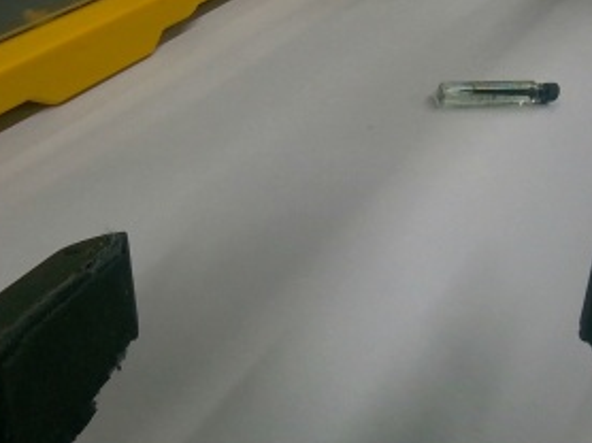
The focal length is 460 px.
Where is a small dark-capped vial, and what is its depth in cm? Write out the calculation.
Pixel: (458, 94)
Opposite edges: (437, 94), (558, 94)
Size in pixels = 558 − 437 = 121 px
Actual size ≈ 5.3 cm
Distance = focal length × actual size ÷ size in pixels = 460 × 5.3 ÷ 121 = 20.1 cm
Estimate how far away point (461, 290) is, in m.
0.150
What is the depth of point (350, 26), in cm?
23.2
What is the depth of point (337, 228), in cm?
16.1
